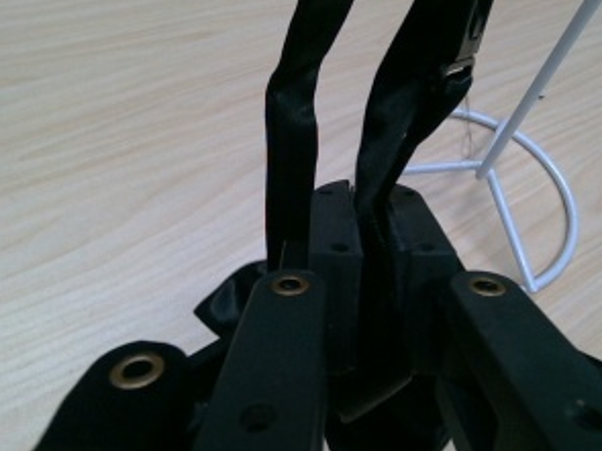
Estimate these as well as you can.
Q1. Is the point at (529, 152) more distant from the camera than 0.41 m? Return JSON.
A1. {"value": false}

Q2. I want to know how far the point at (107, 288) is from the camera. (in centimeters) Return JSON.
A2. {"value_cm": 22.5}

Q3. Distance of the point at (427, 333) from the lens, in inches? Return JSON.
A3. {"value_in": 3.3}

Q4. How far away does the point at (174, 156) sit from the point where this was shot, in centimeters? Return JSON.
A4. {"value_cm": 26.8}

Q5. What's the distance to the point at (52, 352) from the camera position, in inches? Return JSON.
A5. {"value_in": 8.2}

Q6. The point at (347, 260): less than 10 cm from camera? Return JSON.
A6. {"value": true}

